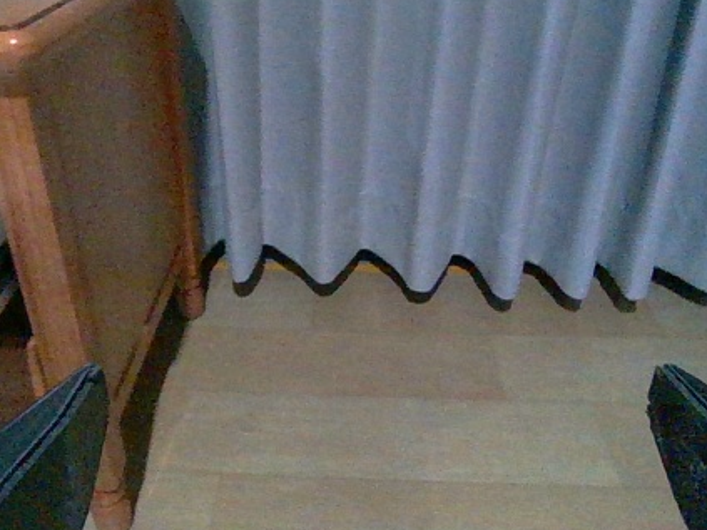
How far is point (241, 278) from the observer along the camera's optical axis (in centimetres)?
101.8

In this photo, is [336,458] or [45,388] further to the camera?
[336,458]

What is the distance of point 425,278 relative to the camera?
1006 millimetres

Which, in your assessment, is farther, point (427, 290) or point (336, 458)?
point (427, 290)

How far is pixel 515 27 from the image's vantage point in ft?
2.65

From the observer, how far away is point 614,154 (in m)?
0.88

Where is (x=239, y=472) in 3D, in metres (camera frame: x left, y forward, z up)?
(0.129, 0.752, -0.233)

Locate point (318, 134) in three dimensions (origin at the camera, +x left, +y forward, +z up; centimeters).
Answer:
(4.7, 88.6, 17.5)

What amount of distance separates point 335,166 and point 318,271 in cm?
17.9

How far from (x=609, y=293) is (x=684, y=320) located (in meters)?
0.11

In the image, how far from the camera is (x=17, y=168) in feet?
1.40

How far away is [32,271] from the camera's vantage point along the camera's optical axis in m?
0.47

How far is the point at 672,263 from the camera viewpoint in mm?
1032

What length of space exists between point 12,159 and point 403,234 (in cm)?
64.0

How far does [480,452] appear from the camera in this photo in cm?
79.5

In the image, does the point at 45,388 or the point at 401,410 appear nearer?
the point at 45,388

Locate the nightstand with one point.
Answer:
(87, 166)

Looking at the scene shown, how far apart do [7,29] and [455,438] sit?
2.104ft
